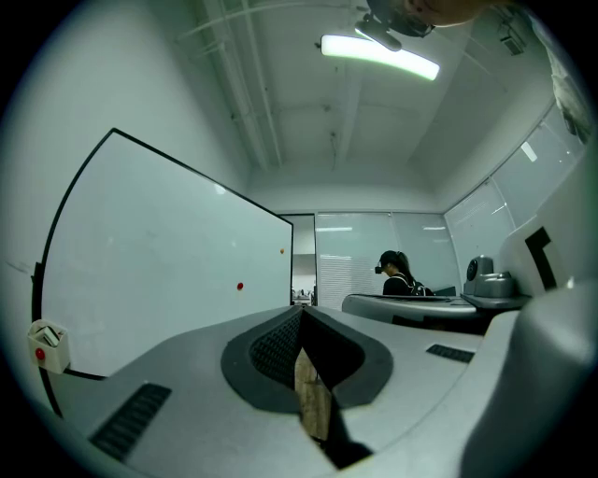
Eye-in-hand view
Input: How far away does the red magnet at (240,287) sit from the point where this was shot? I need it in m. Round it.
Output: Estimated at 0.6 metres.
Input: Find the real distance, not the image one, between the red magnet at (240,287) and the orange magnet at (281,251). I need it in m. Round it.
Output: I'd say 0.4 metres.
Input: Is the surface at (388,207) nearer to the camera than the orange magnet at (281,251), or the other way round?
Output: Looks like the orange magnet at (281,251).
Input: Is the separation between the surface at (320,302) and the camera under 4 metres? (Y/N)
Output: Y
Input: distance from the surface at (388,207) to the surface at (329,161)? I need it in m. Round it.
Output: ~1.4 metres
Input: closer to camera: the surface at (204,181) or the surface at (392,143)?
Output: The surface at (204,181), I think.
